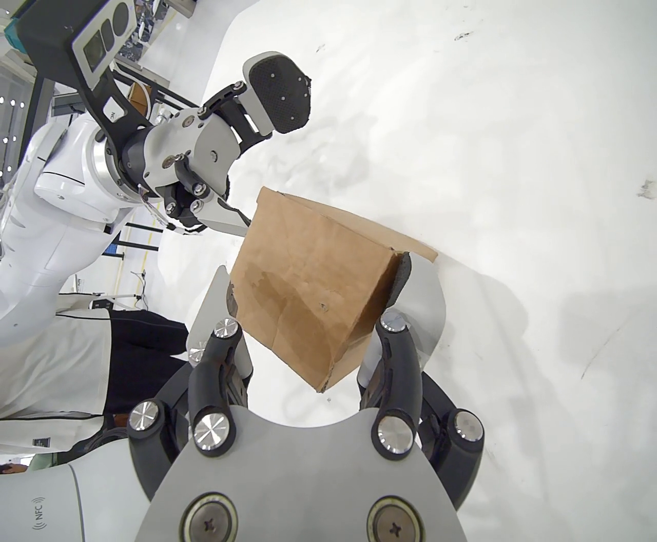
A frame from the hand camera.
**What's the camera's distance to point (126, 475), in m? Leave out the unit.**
0.30

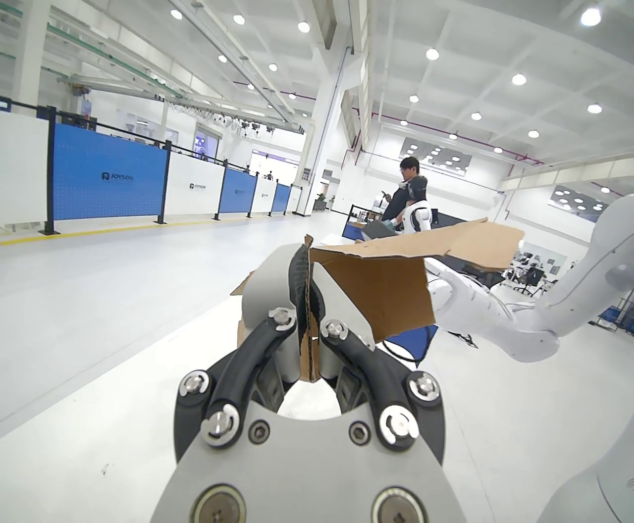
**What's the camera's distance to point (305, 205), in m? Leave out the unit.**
6.27

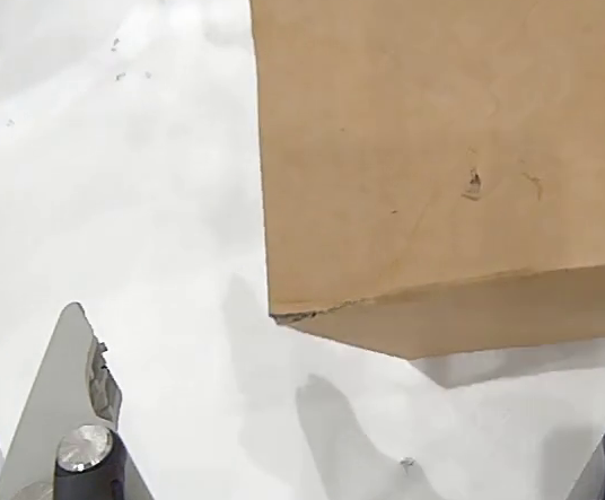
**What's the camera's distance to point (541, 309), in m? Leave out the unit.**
0.10

